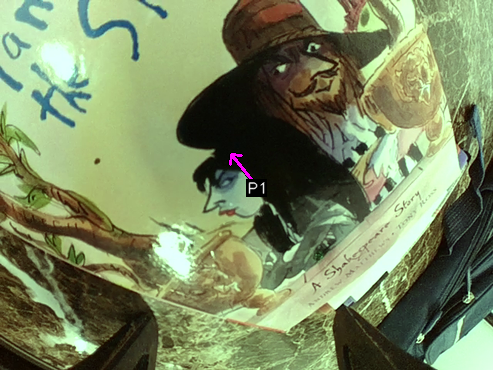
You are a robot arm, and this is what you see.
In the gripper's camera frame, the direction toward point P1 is up.
